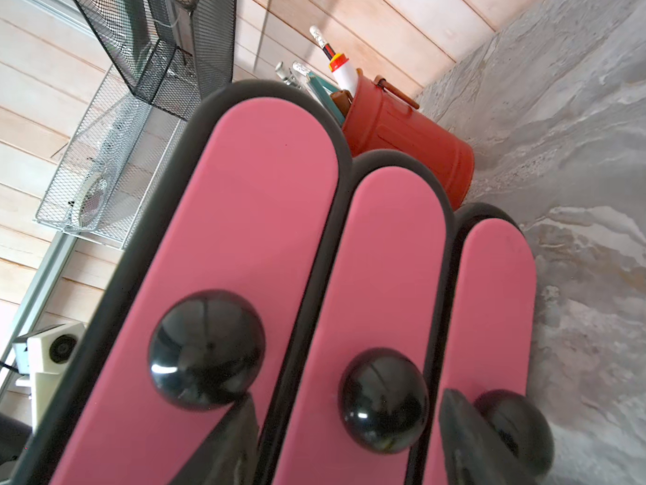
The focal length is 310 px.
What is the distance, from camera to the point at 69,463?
0.283ft

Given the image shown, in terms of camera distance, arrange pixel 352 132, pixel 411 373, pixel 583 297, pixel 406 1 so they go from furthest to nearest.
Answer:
pixel 406 1 → pixel 352 132 → pixel 583 297 → pixel 411 373

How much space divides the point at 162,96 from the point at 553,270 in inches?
25.14

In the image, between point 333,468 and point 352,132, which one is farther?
point 352,132

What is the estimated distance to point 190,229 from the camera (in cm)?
10.0

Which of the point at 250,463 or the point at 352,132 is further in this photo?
the point at 352,132

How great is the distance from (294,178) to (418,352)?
0.075 meters

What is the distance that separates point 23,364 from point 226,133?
0.294 m

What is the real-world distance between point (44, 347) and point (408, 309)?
29.0 centimetres

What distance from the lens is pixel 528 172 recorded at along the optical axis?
19.5 centimetres

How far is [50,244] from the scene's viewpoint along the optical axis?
2.126ft

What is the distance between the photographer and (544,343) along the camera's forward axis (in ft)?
0.496

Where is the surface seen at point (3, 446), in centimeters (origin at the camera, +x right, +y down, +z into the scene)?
(-24.6, 14.8, 27.5)

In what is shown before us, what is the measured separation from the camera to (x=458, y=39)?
35.8 centimetres

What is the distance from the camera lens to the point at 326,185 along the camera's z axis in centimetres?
11.3

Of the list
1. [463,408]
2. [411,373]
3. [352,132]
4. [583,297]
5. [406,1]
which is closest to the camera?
[463,408]

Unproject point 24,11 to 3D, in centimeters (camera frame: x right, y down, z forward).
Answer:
(-57.5, -42.0, 65.2)

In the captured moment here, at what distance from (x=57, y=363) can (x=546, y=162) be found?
0.385 m

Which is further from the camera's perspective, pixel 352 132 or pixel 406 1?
pixel 406 1

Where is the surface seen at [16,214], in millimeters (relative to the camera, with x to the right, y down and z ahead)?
(-581, -51, 657)

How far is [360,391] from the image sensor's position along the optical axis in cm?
9.9

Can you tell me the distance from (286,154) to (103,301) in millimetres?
68

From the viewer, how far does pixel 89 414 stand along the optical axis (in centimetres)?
8.9
